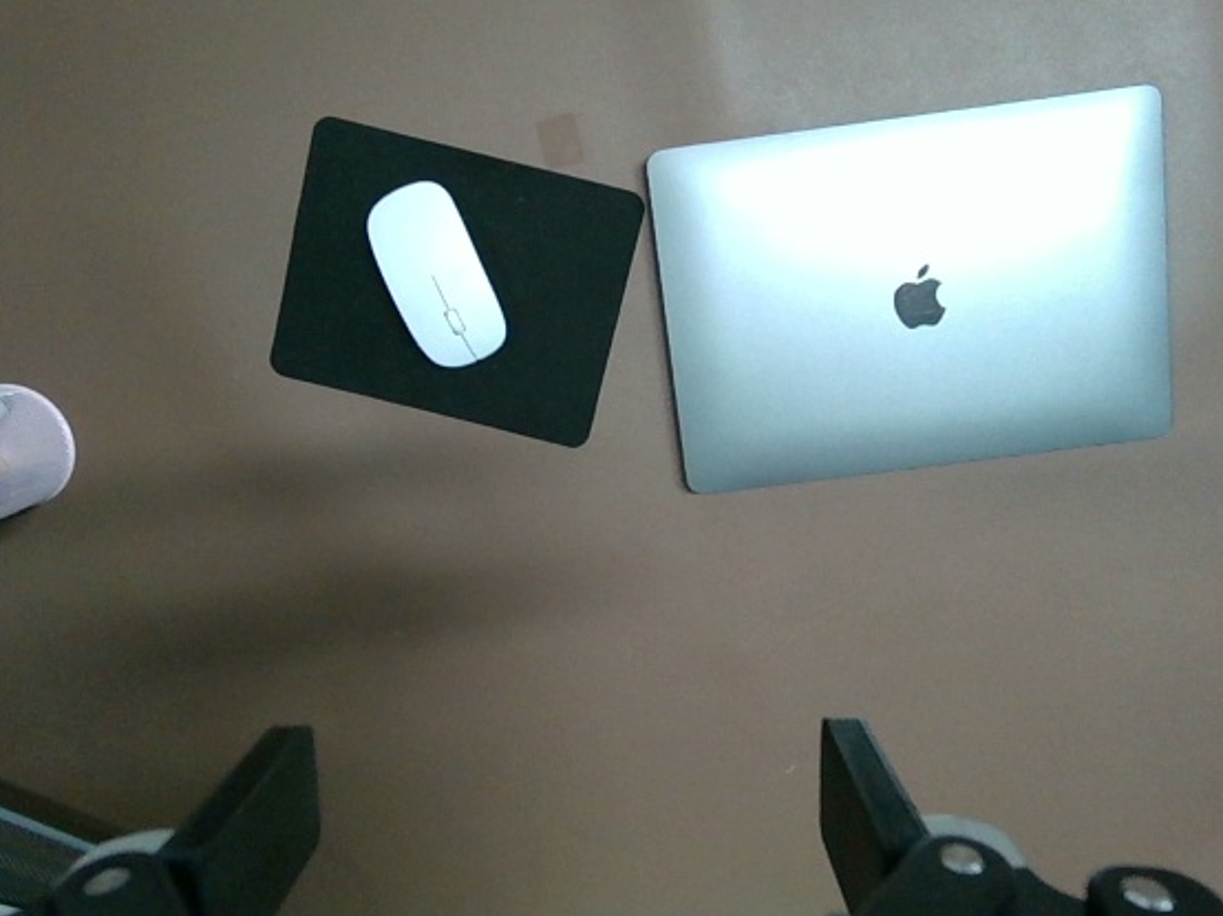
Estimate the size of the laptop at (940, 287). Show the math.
Physical size ≈ 30.3 cm
Edge pixels: (665, 323), (1166, 259)
Apparent size = √((1166 - 665)² + (323 - 259)²) = 505 px
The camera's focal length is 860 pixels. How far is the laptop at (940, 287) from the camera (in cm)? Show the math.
Distance = focal length × physical size / apparent size = 860 × 30.3 / 505 = 51.6 cm
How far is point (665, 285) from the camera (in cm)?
51.7
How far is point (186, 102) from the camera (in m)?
0.513
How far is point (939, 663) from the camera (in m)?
0.559
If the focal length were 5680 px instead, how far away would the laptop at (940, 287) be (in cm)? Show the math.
Distance = focal length × physical size / apparent size = 5680 × 30.3 / 505 = 340.8 cm
